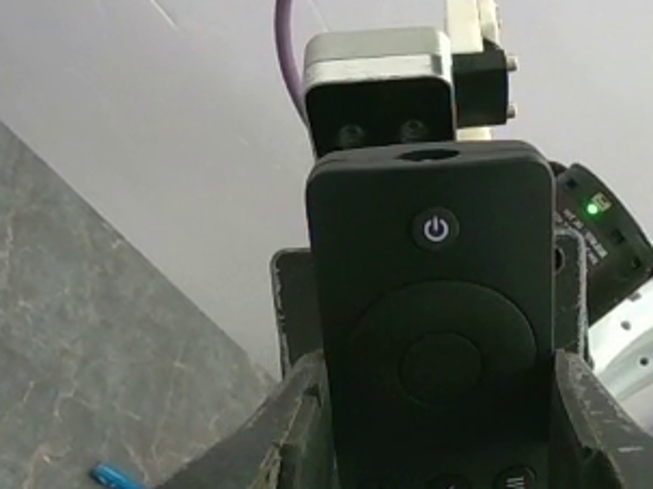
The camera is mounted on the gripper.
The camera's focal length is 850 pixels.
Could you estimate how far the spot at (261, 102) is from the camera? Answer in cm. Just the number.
81.5
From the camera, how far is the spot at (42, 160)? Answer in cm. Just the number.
80.9
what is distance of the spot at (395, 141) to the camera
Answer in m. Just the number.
0.245
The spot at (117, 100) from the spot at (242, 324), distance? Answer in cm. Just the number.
24.3
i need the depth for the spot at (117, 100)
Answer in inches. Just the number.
32.6
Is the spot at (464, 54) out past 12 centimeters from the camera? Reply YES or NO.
YES
